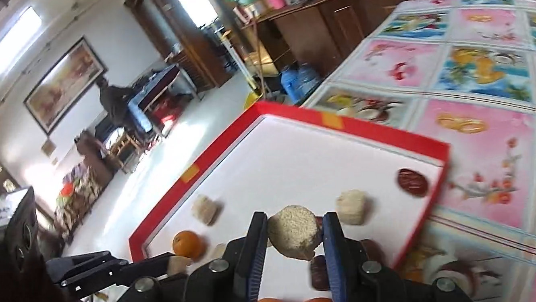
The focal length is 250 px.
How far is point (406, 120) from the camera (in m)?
0.239
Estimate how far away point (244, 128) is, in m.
0.333
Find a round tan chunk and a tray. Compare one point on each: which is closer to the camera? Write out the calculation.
Round tan chunk: pixel (295, 230), depth ≈ 11.7 cm
Tray: pixel (377, 131), depth ≈ 20.9 cm
Depths: 11.7 < 20.9
Closer to the camera: round tan chunk
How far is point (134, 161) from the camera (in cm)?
311.6
